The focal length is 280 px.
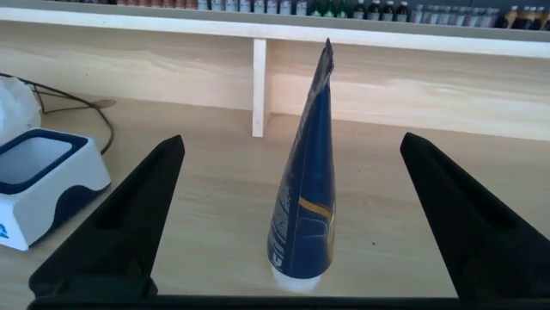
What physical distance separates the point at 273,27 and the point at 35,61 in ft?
1.894

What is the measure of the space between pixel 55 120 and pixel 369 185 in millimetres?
581

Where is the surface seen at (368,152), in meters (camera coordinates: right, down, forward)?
(0.153, -0.008, 0.458)

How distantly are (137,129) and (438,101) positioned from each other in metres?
0.542

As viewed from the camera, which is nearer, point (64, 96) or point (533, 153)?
point (533, 153)

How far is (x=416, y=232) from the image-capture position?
0.327 metres

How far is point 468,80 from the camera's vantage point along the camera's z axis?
0.470 m

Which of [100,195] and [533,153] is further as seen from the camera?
[533,153]

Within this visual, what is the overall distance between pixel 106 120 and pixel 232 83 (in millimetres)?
248

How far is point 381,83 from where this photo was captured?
1.637 feet

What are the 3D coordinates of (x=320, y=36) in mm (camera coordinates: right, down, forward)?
(65, -171, 398)

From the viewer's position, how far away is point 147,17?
44.1 centimetres

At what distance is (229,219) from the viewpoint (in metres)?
0.336

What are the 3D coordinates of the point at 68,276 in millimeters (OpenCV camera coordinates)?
(-45, 26, 62)

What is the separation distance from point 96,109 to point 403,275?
0.612m

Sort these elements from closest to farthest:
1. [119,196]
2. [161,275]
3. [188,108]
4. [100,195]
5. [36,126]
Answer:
[119,196], [161,275], [100,195], [36,126], [188,108]

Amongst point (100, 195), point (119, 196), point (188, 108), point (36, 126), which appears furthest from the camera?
point (188, 108)

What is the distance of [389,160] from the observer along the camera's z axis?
442mm

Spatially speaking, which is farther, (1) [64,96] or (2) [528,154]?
(1) [64,96]

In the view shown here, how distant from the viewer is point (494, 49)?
0.364 metres

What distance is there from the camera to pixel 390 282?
0.277 meters

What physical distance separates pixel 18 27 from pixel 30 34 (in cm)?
2.2

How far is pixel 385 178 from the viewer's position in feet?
1.329
